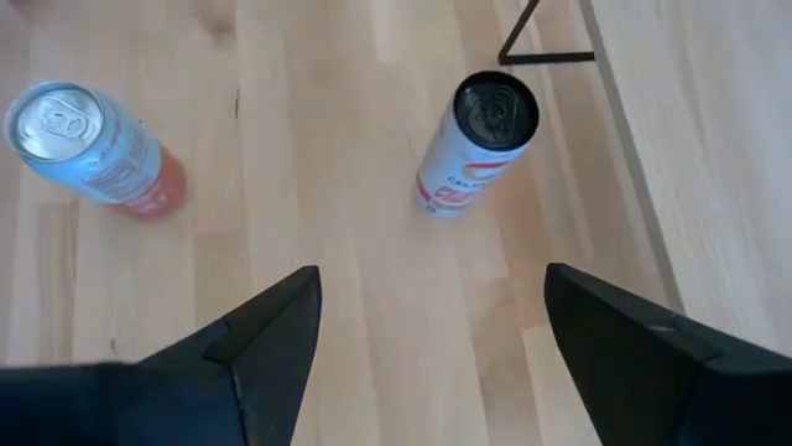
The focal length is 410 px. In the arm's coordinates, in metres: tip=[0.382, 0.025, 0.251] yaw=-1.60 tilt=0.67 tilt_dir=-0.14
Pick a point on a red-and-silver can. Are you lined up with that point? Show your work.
Red-and-silver can: pixel (490, 117)
Going straight down, the gripper lands at: (380, 332)
Error right in the picture ≈ 0.056 m
Error up in the picture ≈ 0.120 m
Picture right, in the arm's axes = (cos(yaw), sin(yaw)) = (cos(-1.60), sin(-1.60)) = (-0.029, -1.000)
Picture up, in the arm's axes = (-sin(yaw), cos(yaw)) = (1.000, -0.029)
Move = error right · picture right + error up · picture up = 0.056 · (-0.029, -1.000) + 0.120 · (1.000, -0.029) = (0.118, -0.059) m
New position = tip + move = (0.382, 0.025) + (0.118, -0.059) = (0.500, -0.034) m
Length of the move = √(0.118² + (-0.059)²) = 0.132 m
Lined up (within 0.02 m)? 0.132 ≥ 0.02, so no
